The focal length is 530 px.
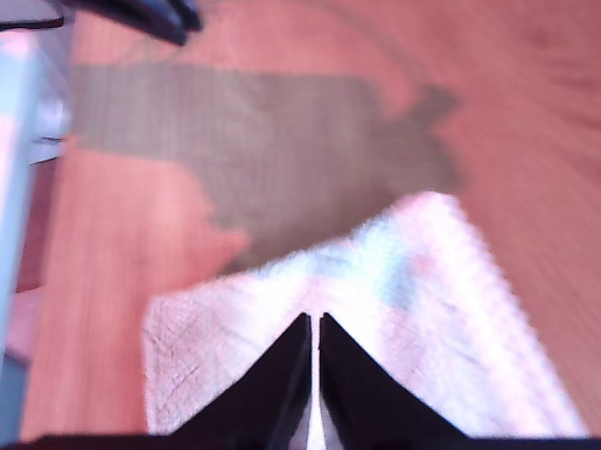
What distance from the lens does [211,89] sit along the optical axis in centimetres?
31.6

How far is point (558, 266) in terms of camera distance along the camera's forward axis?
212 mm

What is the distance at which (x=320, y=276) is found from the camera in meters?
0.218

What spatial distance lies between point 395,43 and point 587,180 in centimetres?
13.1

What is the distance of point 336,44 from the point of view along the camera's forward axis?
1.020 ft

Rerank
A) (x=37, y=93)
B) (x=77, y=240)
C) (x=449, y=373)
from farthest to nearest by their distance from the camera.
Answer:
(x=37, y=93) > (x=77, y=240) > (x=449, y=373)

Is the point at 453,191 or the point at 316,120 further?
the point at 316,120

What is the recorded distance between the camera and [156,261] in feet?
0.849

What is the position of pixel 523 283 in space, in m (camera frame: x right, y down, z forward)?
(0.089, 0.024, 0.211)

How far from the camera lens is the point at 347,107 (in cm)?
28.3

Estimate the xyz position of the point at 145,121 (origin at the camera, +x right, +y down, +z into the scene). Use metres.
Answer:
(-0.092, -0.061, 0.314)

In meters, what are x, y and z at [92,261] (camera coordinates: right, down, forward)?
(-0.104, 0.018, 0.268)

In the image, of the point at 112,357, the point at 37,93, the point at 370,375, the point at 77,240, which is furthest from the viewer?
the point at 37,93

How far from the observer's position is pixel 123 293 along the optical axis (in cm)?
25.4

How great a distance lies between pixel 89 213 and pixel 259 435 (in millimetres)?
238

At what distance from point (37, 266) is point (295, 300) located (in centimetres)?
15.5

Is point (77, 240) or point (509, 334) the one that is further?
point (77, 240)

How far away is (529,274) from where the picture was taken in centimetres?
21.3

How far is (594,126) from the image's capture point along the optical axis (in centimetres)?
24.1

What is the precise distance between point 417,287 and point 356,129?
0.101 m

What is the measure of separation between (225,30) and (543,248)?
23.7 centimetres

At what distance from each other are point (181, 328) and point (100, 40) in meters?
0.238

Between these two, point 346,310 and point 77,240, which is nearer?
point 346,310
